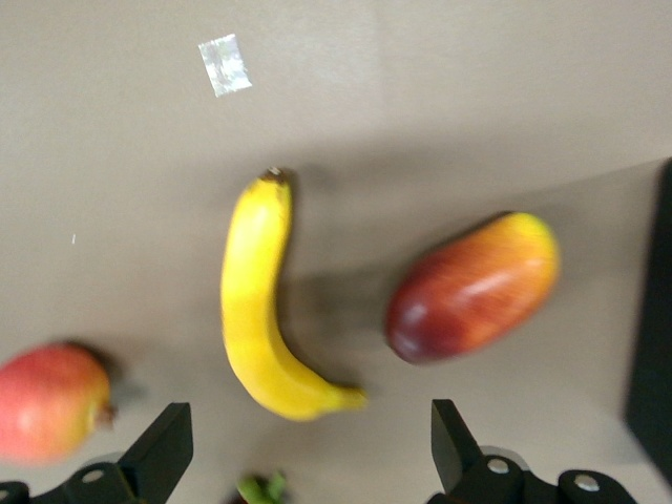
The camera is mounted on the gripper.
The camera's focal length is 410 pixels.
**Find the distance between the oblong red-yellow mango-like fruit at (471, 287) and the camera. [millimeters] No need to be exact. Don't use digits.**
Two hundred thirty-eight millimetres

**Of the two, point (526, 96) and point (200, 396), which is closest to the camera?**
Point (526, 96)

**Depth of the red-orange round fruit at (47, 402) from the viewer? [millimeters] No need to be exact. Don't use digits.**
Two hundred sixty-nine millimetres

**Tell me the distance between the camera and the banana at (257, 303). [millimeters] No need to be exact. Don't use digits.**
Two hundred sixty-two millimetres

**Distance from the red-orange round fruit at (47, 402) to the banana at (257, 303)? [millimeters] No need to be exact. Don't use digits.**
One hundred fifty-seven millimetres

